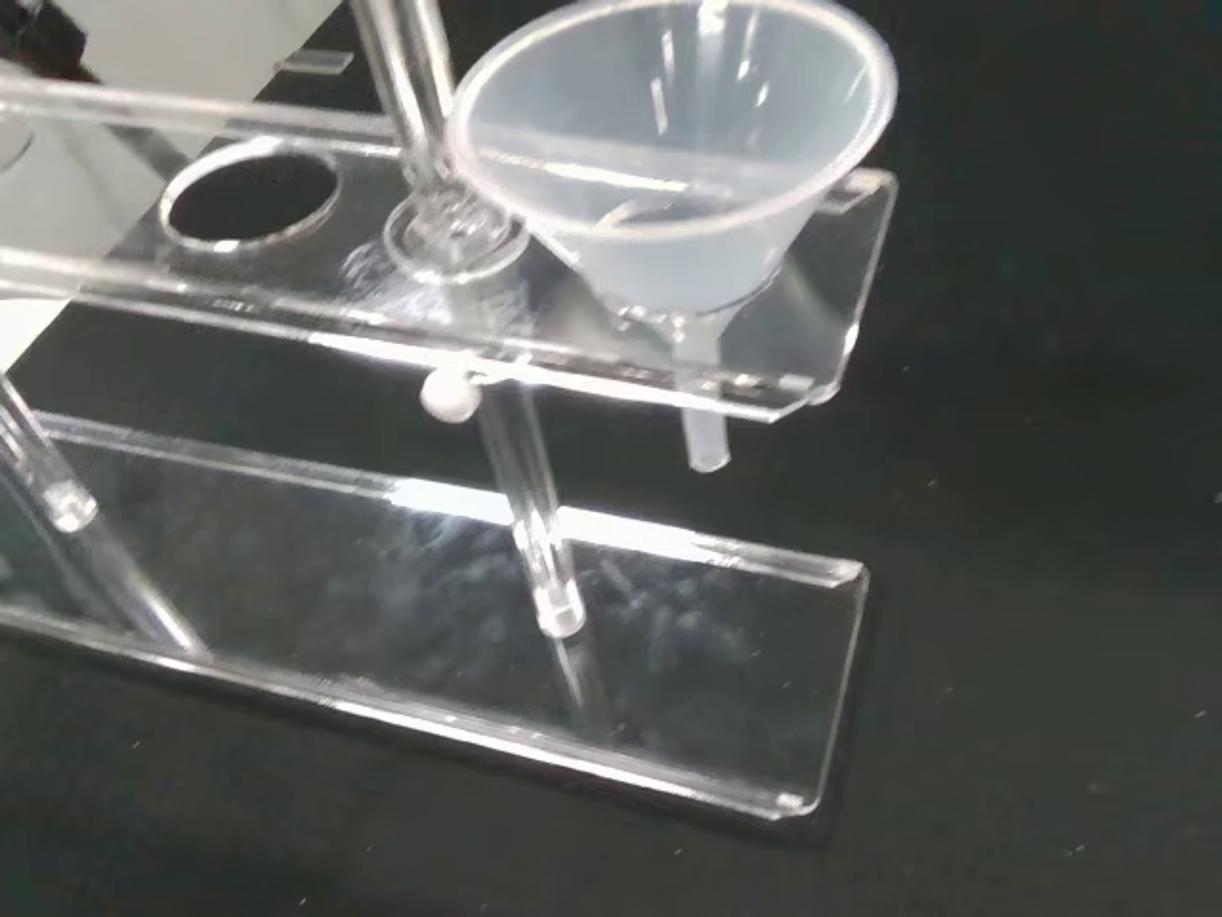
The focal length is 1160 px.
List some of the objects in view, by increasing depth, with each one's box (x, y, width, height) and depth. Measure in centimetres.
clear plastic funnel: [449, 0, 446, 317], 26.3 cm
clear acrylic rack: [0, 0, 895, 820], 40.8 cm

